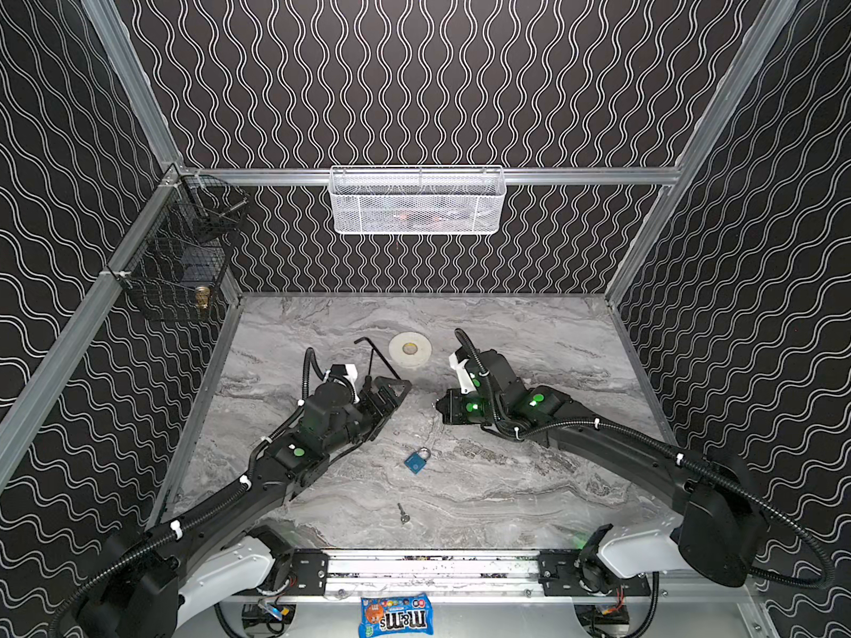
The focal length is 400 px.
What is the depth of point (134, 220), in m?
0.808
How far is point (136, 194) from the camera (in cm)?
82.1
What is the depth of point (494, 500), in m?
0.850
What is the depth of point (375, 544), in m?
0.794
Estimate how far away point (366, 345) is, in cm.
110.0
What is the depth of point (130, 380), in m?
0.797
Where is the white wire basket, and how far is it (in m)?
(436, 201), 0.617 m
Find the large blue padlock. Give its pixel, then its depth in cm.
(417, 460), 88.3 cm
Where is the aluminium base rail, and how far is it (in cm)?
(352, 574), 76.9 cm
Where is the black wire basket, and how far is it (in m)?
(177, 270), 0.952 m
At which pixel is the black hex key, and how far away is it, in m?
(365, 338), 1.116 m
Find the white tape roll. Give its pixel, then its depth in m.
(410, 350), 1.091 m
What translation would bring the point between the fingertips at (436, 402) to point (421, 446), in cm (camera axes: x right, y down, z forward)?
-2.6, 11.8, 9.7
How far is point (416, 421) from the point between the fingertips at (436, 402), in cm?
16.0
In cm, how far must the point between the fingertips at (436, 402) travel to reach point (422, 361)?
24.5
